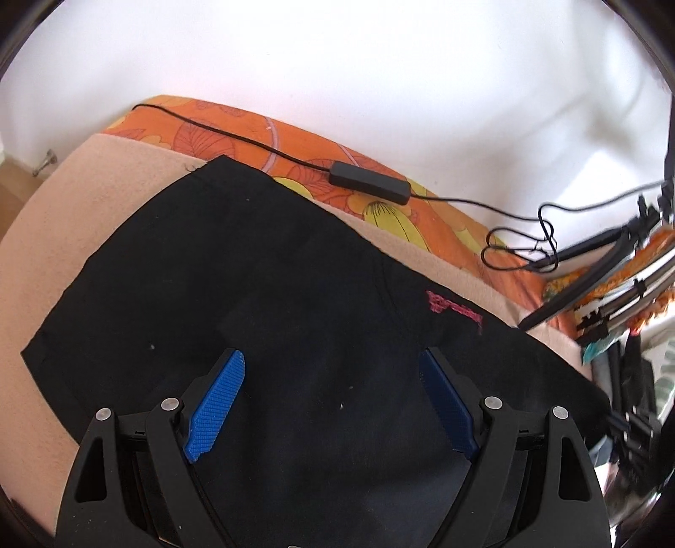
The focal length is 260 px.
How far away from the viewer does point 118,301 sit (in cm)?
9.7

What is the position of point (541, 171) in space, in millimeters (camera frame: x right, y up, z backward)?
(234, 123, -200)

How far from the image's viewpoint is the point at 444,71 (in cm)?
15.9

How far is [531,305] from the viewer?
235mm

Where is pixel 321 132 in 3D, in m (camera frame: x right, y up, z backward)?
(-0.012, 0.156, -0.243)

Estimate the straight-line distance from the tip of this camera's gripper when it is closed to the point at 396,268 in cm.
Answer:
6.9

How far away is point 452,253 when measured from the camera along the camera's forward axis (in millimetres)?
213

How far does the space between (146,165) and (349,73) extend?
0.641ft

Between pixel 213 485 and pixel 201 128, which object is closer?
pixel 213 485

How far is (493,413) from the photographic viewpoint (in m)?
0.060

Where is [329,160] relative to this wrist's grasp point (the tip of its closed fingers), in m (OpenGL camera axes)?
(-0.002, 0.140, -0.080)

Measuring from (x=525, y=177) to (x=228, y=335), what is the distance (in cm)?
32.0

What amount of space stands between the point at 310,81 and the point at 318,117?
4.2 cm

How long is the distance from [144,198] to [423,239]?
22.4 cm

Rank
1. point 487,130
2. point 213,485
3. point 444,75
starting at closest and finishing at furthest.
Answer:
point 213,485
point 444,75
point 487,130

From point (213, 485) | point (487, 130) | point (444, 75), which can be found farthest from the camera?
point (487, 130)

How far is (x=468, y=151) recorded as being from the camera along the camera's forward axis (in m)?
0.220

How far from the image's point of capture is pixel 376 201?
20.8 centimetres

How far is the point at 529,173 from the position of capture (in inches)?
8.24

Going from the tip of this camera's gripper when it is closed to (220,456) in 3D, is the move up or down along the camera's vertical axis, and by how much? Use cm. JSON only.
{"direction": "down", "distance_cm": 4.1}

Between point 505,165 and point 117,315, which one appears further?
point 505,165

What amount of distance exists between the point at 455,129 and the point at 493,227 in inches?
5.09

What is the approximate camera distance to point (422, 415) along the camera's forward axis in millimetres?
124

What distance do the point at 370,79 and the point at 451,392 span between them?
0.821 ft

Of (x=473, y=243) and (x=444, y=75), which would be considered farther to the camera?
(x=473, y=243)

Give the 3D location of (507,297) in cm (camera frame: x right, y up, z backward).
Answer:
(17.7, -1.6, -22.0)

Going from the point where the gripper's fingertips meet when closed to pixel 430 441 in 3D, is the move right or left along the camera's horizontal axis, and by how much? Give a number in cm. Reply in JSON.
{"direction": "right", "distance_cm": 5.5}
